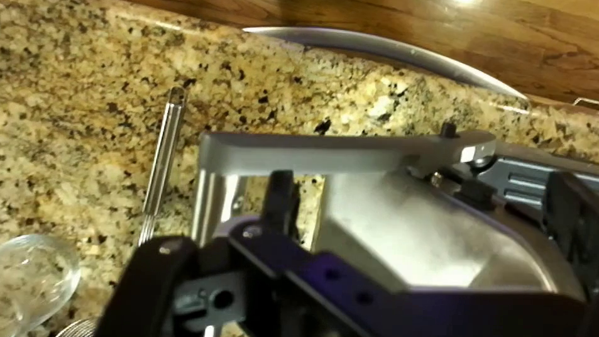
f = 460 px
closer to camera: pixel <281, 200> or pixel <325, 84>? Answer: pixel <281, 200>
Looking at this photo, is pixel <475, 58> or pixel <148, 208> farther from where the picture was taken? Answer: pixel <475, 58>
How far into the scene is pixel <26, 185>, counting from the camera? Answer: about 51.5cm
